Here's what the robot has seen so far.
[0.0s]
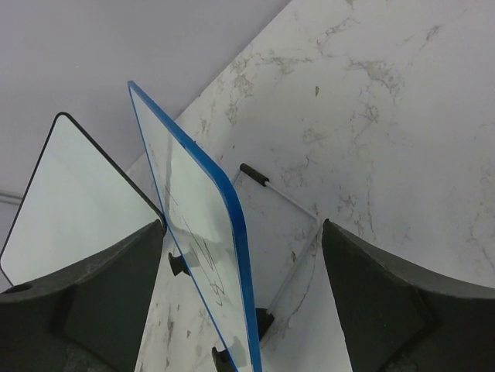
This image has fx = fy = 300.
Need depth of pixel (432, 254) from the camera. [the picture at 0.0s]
about 19.4 centimetres
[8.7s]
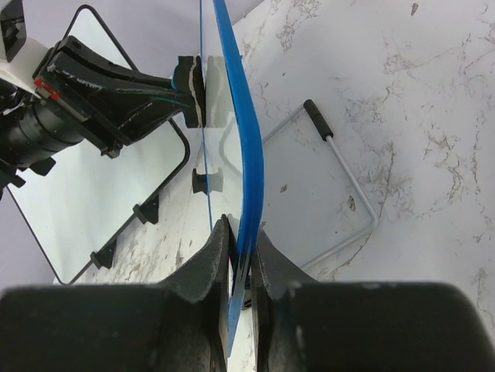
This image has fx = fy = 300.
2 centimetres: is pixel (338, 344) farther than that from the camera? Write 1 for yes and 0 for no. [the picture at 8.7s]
1
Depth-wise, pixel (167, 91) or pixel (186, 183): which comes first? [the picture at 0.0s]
pixel (186, 183)
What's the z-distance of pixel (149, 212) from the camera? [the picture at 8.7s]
about 45.8 centimetres
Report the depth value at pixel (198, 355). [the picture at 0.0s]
about 35.1 centimetres
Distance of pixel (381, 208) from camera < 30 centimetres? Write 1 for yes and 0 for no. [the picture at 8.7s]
1
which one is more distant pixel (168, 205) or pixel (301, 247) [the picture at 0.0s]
pixel (168, 205)
